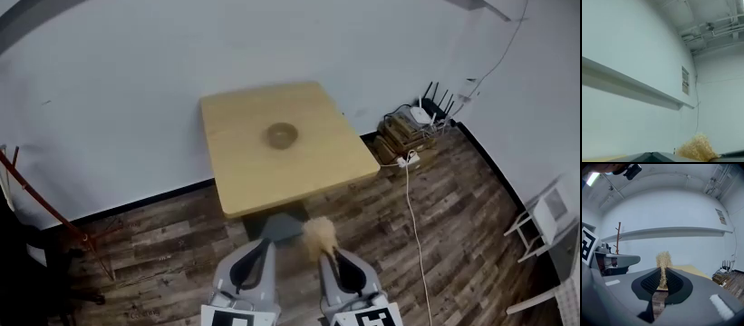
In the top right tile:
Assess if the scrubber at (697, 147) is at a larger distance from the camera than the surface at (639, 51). No.
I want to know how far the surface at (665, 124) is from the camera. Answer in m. Around 1.535 m.
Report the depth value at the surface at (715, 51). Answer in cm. Around 257.6 cm.
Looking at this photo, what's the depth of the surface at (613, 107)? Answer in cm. Around 87.1 cm.
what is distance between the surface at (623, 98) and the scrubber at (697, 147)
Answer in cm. Around 97.7 cm.
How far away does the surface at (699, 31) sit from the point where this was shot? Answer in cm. Around 222.1 cm.
